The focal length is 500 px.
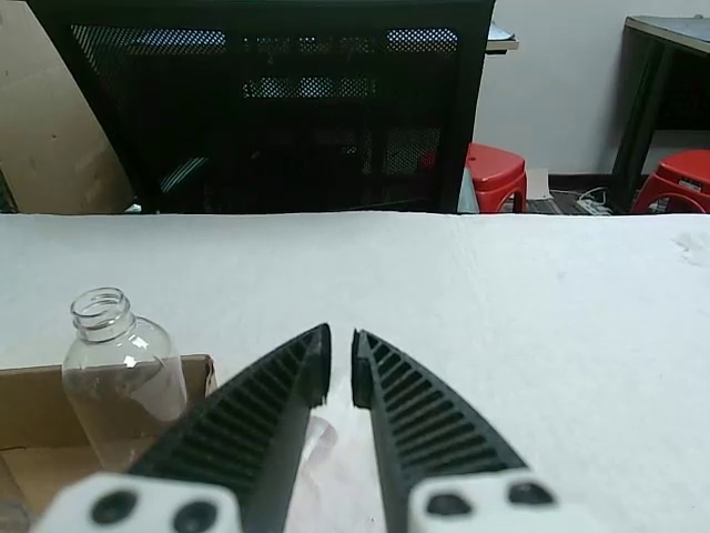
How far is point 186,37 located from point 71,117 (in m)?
1.026

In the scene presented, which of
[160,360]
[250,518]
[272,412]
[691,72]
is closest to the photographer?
[250,518]

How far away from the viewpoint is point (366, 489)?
0.243 m

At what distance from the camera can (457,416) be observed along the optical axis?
0.321 ft

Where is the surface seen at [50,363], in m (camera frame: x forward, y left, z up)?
(0.318, 0.199, -0.061)

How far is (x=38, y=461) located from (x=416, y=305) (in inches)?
9.60

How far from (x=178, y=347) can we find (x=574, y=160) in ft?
7.644

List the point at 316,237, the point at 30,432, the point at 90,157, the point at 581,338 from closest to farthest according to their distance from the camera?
the point at 30,432 < the point at 581,338 < the point at 316,237 < the point at 90,157

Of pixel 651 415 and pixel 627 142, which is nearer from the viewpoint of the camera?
pixel 651 415

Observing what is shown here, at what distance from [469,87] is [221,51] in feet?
0.859

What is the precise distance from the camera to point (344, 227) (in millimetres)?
465

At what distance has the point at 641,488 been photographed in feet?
0.801

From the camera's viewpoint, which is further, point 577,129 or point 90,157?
point 577,129

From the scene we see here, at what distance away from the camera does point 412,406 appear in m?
0.103

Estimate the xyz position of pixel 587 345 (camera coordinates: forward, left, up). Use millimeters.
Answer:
(332, -147, -52)

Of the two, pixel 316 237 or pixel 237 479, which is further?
pixel 316 237

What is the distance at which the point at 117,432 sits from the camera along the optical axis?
0.617ft

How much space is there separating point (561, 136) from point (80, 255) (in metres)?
2.214

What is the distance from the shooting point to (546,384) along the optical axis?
30.2 cm

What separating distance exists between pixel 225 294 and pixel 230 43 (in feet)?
0.917

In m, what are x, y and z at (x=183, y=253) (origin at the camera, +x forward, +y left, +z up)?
(0.430, 0.155, 0.011)

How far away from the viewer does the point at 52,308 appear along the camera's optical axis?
14.43 inches

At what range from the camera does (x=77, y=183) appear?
133.7 cm
